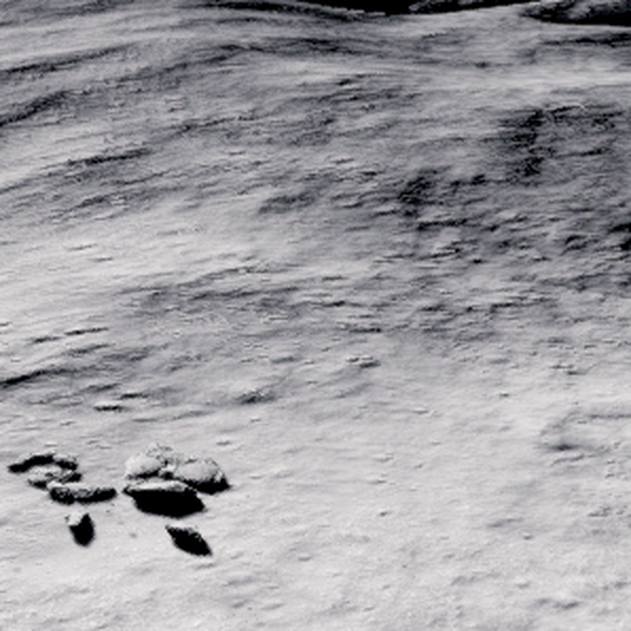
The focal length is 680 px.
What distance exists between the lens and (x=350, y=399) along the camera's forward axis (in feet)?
63.4

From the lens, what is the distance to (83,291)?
2742cm

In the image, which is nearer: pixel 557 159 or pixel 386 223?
pixel 386 223

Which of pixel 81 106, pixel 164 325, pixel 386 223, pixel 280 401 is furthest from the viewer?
pixel 81 106

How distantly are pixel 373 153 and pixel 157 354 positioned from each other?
101ft

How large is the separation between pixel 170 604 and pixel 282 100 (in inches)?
2232

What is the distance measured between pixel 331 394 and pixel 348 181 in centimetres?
2632

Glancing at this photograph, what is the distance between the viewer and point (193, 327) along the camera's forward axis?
23687 mm

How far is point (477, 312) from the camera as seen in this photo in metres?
27.4

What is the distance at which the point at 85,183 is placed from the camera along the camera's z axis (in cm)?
4650

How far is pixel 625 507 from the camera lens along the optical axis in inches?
580

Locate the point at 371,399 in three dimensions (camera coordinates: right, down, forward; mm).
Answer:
(1532, 2417, 19403)

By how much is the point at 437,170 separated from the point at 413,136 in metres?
7.15

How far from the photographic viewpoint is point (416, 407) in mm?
19170

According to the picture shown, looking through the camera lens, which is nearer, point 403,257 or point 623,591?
point 623,591

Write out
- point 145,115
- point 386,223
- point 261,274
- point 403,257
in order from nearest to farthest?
point 261,274, point 403,257, point 386,223, point 145,115

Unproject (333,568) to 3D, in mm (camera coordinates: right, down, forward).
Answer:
(322, 4397, 11367)

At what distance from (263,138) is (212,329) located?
105 ft

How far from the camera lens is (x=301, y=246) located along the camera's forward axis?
110ft

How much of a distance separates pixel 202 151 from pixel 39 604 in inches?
1747

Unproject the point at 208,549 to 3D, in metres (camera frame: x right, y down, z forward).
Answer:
(-1.93, 4.22, 11.65)

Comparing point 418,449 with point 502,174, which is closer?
point 418,449

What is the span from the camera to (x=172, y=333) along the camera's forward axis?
75.9 ft
